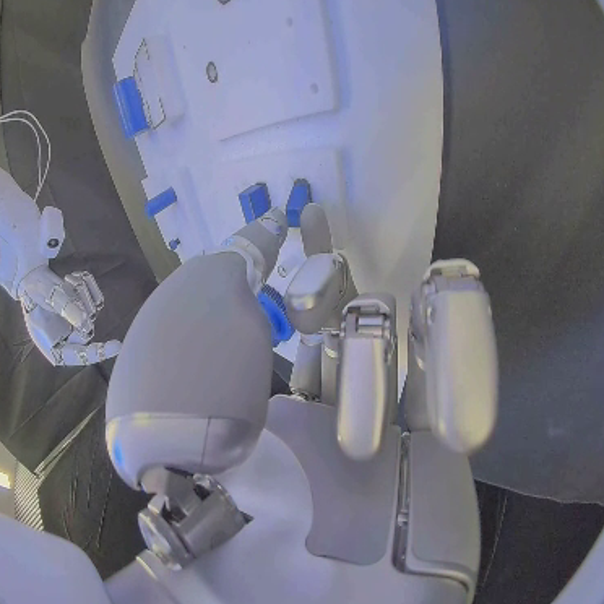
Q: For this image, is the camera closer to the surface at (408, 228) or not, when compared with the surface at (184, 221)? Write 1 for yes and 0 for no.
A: 1
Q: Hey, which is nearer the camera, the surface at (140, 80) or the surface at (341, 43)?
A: surface at (341, 43)
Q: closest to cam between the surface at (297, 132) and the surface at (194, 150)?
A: surface at (297, 132)
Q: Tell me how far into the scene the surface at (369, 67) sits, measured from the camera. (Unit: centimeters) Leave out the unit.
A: 7.9
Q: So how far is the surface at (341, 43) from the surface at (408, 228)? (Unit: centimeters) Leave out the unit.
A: 8.7
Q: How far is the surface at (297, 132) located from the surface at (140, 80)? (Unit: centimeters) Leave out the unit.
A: 20.6
